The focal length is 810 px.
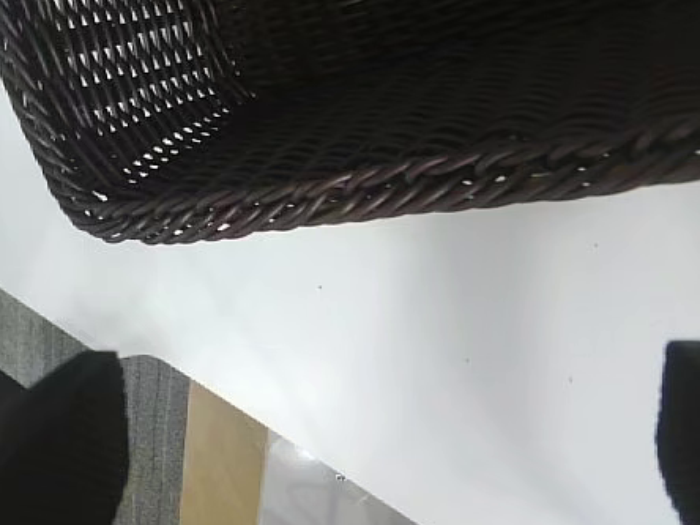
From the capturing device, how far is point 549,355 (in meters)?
0.328

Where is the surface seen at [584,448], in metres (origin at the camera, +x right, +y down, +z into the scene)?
(0.094, 0.074, 0.328)

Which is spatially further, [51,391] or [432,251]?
[432,251]

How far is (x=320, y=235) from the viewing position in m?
0.378

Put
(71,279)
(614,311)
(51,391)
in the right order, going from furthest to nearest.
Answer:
1. (71,279)
2. (614,311)
3. (51,391)

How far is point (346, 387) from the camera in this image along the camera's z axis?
388 mm

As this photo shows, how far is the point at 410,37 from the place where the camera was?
0.327 metres

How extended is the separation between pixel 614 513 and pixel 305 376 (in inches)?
5.99

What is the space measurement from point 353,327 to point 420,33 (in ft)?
0.450

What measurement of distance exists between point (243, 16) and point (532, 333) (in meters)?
0.194

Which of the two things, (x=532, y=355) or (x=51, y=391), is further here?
(x=532, y=355)

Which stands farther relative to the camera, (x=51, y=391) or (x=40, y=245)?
(x=40, y=245)

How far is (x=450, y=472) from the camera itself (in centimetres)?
36.5

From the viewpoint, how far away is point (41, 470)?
10.0 centimetres

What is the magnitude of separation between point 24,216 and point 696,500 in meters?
0.459

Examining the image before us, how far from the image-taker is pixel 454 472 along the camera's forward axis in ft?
1.195

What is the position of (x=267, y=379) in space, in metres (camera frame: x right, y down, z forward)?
(-0.041, 0.058, 0.415)

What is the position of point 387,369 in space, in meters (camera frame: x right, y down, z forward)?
(0.017, 0.049, 0.373)

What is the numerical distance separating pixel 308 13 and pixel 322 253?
11.0cm

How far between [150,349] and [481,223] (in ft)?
0.710

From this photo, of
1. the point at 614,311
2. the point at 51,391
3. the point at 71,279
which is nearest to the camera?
the point at 51,391

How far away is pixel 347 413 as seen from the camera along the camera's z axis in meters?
0.390

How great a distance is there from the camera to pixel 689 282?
0.960ft
